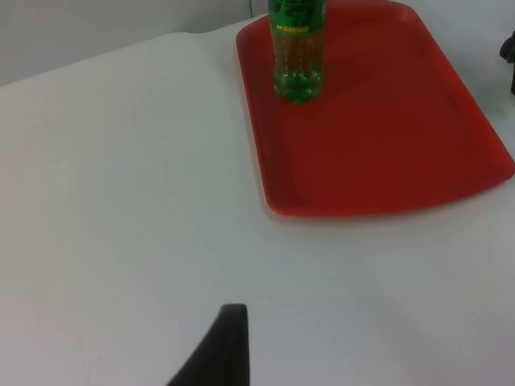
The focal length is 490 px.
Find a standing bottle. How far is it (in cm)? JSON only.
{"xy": [298, 48], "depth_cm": 55.4}
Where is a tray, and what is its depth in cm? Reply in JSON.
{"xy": [387, 145], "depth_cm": 55.3}
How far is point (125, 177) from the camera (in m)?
0.555
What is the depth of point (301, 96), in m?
0.604
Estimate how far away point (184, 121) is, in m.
0.608
